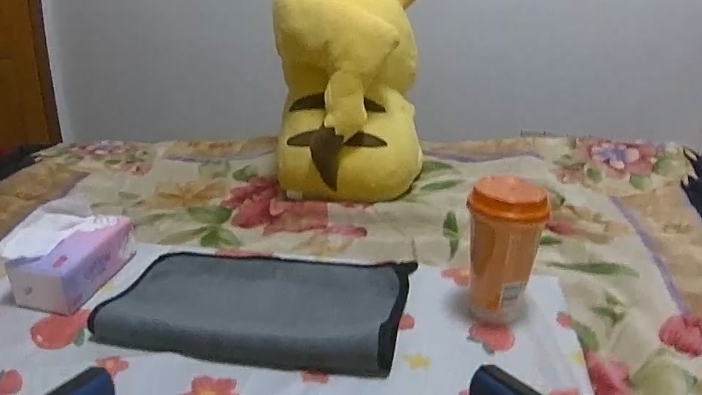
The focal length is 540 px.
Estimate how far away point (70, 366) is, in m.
0.474
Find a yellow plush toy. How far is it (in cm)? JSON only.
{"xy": [347, 47], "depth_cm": 73.3}
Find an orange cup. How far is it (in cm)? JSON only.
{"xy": [508, 209], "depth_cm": 45.5}
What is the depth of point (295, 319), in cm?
51.1
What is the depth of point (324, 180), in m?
0.817
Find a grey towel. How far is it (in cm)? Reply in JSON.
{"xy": [238, 310], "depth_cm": 53.3}
